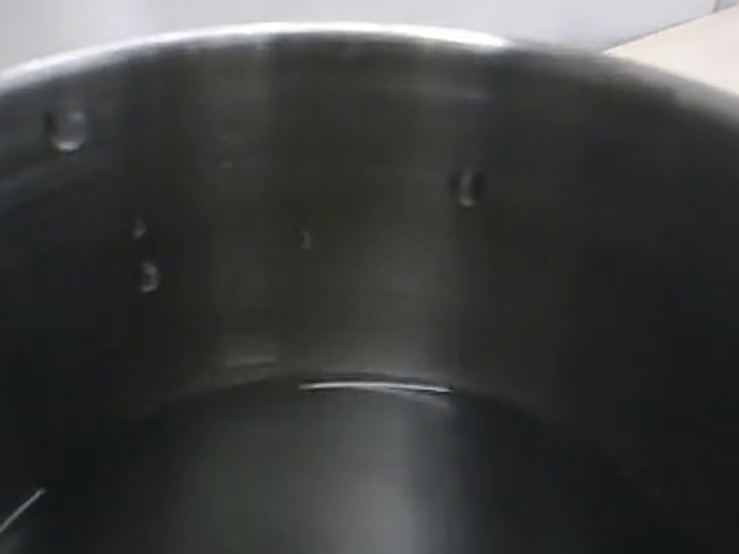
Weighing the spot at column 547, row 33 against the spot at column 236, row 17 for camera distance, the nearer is the spot at column 236, row 17.
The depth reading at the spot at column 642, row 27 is 742 mm.
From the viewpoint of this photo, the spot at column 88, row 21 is 424 mm away.
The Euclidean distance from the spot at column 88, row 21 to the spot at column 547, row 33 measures 341 mm.
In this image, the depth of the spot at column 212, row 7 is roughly 465 mm.
